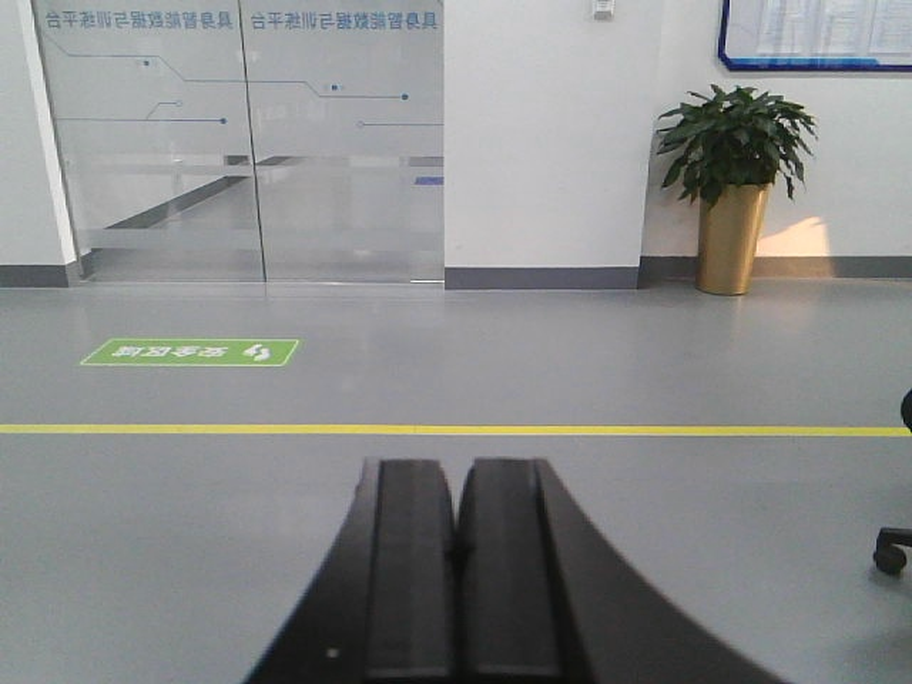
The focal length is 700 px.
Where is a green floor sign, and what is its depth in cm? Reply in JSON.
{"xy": [121, 349], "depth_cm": 267.6}
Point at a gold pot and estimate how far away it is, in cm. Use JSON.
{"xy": [730, 227], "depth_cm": 325.3}
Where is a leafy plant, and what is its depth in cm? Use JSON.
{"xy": [738, 138], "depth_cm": 296.8}
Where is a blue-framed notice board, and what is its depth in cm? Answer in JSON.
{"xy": [767, 34], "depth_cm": 327.4}
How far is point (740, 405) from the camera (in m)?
2.23
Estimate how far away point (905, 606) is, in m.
1.40
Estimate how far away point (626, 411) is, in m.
2.19
